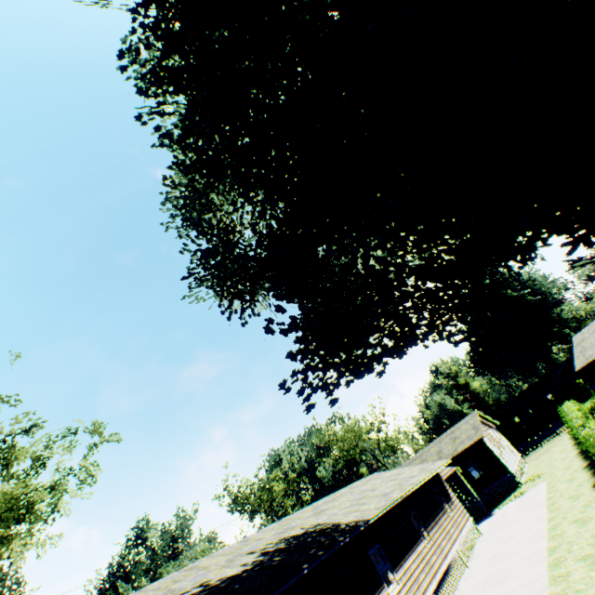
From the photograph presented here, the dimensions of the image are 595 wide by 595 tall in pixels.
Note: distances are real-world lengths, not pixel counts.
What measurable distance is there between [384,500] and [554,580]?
257 inches

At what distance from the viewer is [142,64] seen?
1176cm

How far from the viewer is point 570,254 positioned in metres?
7.86

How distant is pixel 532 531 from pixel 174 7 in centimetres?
2942

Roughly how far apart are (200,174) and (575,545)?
75.2 feet

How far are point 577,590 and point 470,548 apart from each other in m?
11.2

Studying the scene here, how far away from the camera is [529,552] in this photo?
13.8 meters

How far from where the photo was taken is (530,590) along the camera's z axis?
11.0 meters

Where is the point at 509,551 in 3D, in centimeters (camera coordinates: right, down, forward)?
(1085, 1305, 1527)

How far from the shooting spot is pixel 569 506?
15648 millimetres

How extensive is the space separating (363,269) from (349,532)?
33.2 feet

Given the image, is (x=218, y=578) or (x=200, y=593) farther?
(x=218, y=578)

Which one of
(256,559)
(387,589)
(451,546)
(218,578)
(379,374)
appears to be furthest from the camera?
(451,546)

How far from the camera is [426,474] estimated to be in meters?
19.2

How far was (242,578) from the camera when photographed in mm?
9555

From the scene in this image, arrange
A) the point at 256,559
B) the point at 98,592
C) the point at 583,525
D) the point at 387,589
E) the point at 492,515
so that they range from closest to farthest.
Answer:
1. the point at 256,559
2. the point at 387,589
3. the point at 583,525
4. the point at 492,515
5. the point at 98,592

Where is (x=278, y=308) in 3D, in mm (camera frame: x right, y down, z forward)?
(-808, 453, 12609)

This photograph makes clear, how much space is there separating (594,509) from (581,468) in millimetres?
8671

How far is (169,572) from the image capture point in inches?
2596

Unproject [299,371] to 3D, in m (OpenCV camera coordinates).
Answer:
(0.10, 3.12, 12.57)

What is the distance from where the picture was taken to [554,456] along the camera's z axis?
1115 inches

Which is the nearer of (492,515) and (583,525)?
(583,525)
